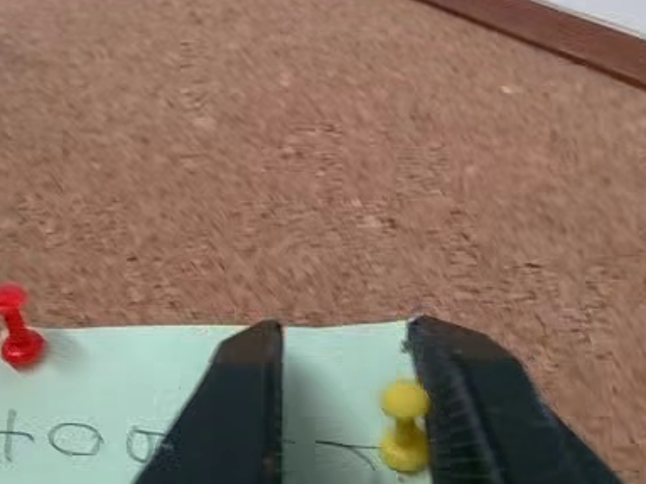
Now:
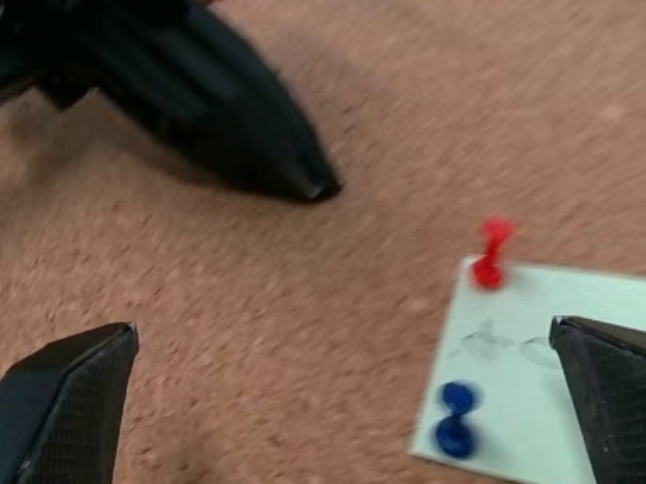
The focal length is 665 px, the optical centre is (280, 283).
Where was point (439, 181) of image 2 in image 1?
[0, 234]
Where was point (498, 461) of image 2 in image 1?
out of view
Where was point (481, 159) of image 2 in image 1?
[54, 198]
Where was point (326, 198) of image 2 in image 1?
out of view
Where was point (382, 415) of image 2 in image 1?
out of view
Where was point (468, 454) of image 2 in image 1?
out of view
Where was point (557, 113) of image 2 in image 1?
[147, 131]
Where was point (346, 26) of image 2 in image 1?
out of view
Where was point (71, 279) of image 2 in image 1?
out of view
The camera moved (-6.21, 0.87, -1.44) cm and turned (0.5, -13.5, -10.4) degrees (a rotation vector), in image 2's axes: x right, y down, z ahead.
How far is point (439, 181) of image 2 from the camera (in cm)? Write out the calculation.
In image 1: (0, 234)
Lens distortion: small
With the camera's turn undone = (0, 234) rotated by (-0.5, 13.5, 10.4) degrees = (182, 210)
Parallax in x = 182 - 439 = -257 px
Pixels from centre = 182 - 280 = -98 px
Depth = (focal length * move right - pixels from centre * move ahead) / parallax = (665 * (-6.21) - (-98) * (-1.44)) / (-257) = (-4129.65 - 141.12) / (-257) = -4270.77 / (-257) = 16.6 cm
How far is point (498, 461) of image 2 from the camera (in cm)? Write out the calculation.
In image 1: out of view, so can't triangulate
Depth by eye: about 11.0 cm
